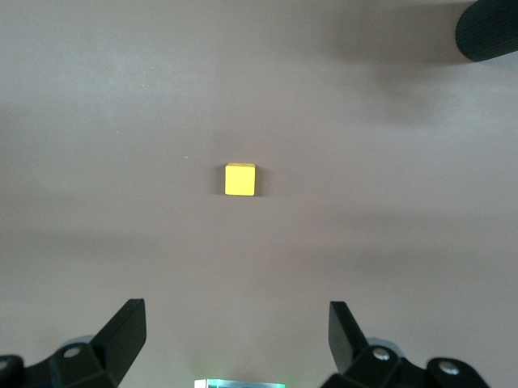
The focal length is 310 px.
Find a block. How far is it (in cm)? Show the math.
Location: (239, 179)
Endpoints: (240, 163), (240, 196)
Apparent size = 196 - 163 = 33 px
Physical size ~ 5.5 cm
Depth = focal length * physical size / apparent size = 310 * 5.5 / 33 = 51.7 cm
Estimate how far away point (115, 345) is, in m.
0.118
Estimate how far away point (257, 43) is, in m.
0.531
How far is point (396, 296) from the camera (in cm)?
62.8
